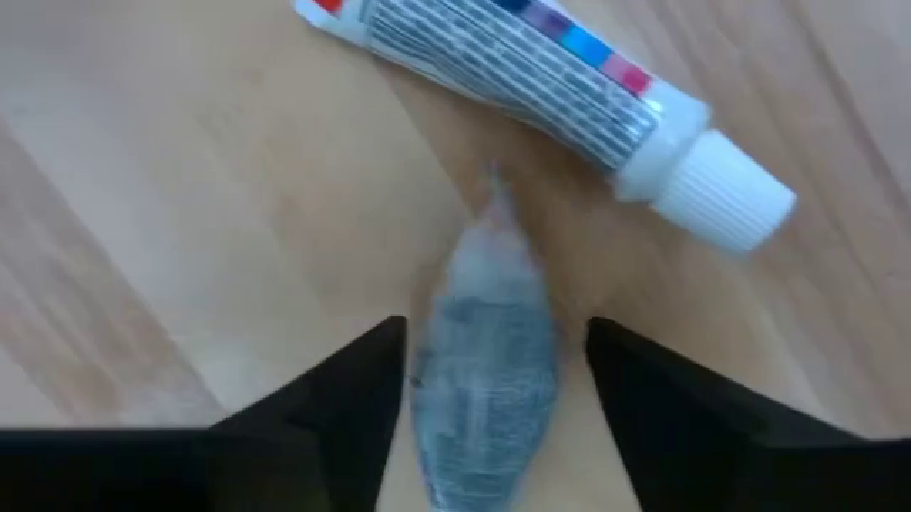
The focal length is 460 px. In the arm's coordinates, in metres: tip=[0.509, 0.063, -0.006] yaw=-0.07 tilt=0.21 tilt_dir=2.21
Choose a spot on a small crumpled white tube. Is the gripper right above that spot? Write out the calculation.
Small crumpled white tube: pixel (483, 357)
Spot straight below the gripper: (499, 336)
Gap right in the image ~ -0.002 m
Gap up in the image ~ 0.001 m
Image right, in the arm's axes = (cos(yaw), sin(yaw)) = (cos(-0.07), sin(-0.07)) = (0.998, -0.070)
Image up, in the arm's axes = (-sin(yaw), cos(yaw)) = (0.070, 0.998)
Move = gap right * image right + gap up * image up = -0.002 * (0.998, -0.070) + 0.001 * (0.070, 0.998) = (-0.002, 0.001) m
Target = tip + move = (0.509, 0.063) + (-0.002, 0.001) = (0.507, 0.064) m
Distance to move = sqrt((-0.002)**2 + 0.001**2) = 0.002 m
Lined up (within 0.02 m)? 0.002 < 0.02, so yes
